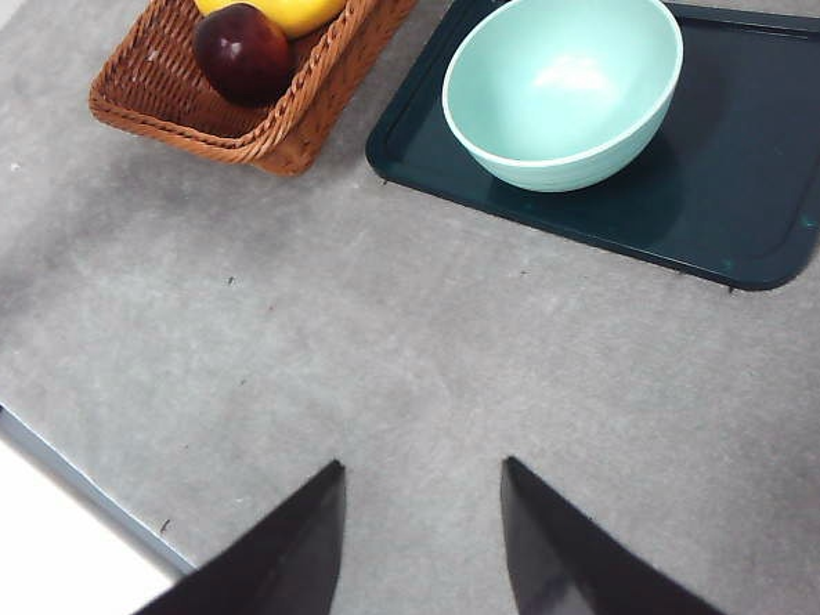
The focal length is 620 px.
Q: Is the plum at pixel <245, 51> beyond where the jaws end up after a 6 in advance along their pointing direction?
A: yes
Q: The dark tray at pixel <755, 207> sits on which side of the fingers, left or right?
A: Hmm, right.
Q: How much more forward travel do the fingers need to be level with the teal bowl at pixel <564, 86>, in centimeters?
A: Roughly 29.3 cm.
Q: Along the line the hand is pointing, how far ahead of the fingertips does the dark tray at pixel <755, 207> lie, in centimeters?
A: Approx. 20.7 cm.
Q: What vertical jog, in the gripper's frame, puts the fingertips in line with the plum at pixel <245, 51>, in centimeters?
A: The up/down offset of the plum at pixel <245, 51> from the tool axis, in the gripper frame, is 9.4 cm up.
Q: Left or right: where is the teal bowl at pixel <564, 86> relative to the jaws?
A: Right, as far as I can tell.
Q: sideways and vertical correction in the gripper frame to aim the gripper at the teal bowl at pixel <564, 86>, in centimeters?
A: It's 8.5 cm to the right and 7.3 cm up.
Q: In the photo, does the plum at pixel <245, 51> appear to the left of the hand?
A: yes
